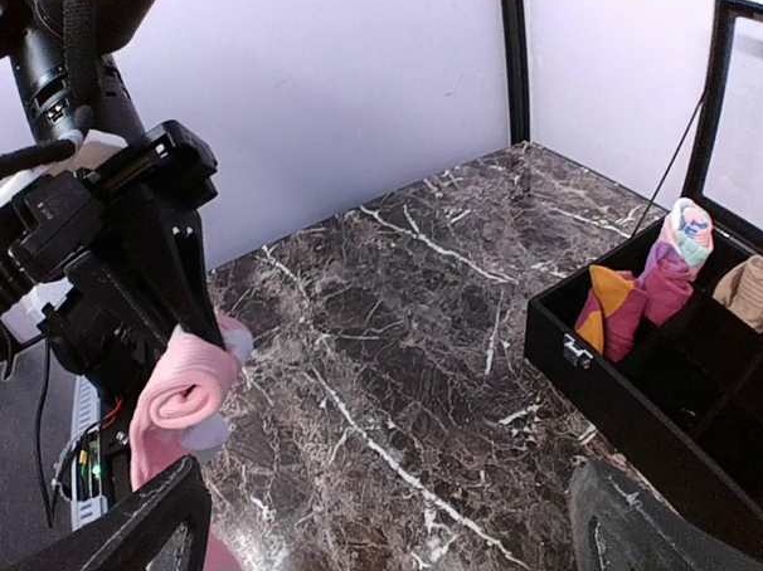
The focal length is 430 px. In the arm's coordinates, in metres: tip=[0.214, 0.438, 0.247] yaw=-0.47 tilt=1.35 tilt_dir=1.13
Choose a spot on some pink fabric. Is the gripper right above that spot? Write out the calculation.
Pink fabric: at (189, 385)
Going straight down, the gripper lands: below the picture
Offset right in the picture ≈ -0.079 m
Offset up in the picture ≈ 0.046 m
Picture right, in the arm's axes = (cos(yaw), sin(yaw)) = (cos(-0.47), sin(-0.47)) = (0.892, -0.453)
Picture up, in the arm's axes = (-sin(yaw), cos(yaw)) = (0.453, 0.892)
Move = offset right * picture right + offset up * picture up = -0.079 * (0.892, -0.453) + 0.046 * (0.453, 0.892) = (-0.050, 0.077) m
Target = tip + move = (0.214, 0.438) + (-0.050, 0.077) = (0.164, 0.515) m
Length of the move = sqrt((-0.050)^2 + 0.077^2) = 0.092 m
Lined up (within 0.02 m)? 0.092 >= 0.02, so no
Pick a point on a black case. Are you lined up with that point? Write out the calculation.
Black case: at (698, 370)
Going straight down, the gripper lands: below the picture
Offset right in the picture ≈ 0.228 m
Offset up in the picture ≈ 0.134 m
Picture right, in the arm's axes = (cos(yaw), sin(yaw)) = (cos(-0.47), sin(-0.47)) = (0.892, -0.453)
Picture up, in the arm's axes = (-sin(yaw), cos(yaw)) = (0.453, 0.892)
Move = offset right * picture right + offset up * picture up = 0.228 * (0.892, -0.453) + 0.134 * (0.453, 0.892) = (0.264, 0.016) m
Target = tip + move = (0.214, 0.438) + (0.264, 0.016) = (0.478, 0.454) m
Length of the move = sqrt(0.264^2 + 0.016^2) = 0.264 m
Lined up (within 0.02 m)? 0.264 >= 0.02, so no
